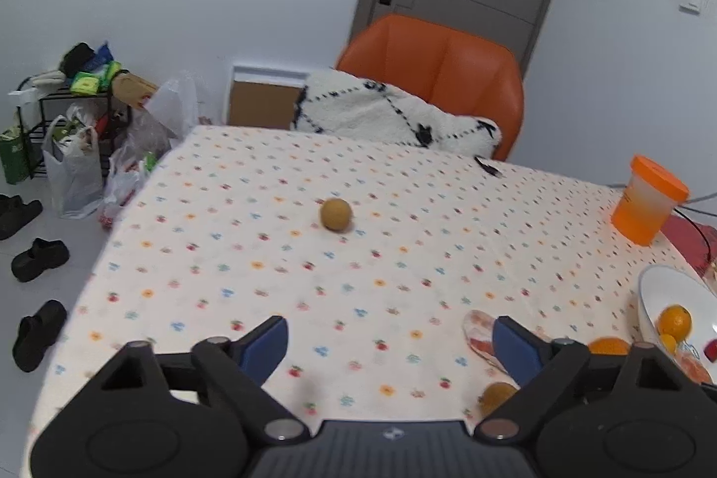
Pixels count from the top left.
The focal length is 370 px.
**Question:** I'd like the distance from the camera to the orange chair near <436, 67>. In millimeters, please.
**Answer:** 878

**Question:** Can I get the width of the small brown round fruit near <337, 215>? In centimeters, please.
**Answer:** 2.7

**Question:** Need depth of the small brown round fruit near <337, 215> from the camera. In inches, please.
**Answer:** 11.6

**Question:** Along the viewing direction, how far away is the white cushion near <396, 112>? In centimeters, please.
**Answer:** 79.2

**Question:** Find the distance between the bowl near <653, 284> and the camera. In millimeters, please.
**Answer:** 311

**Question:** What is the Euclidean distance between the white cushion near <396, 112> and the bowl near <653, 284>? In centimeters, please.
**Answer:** 63.7

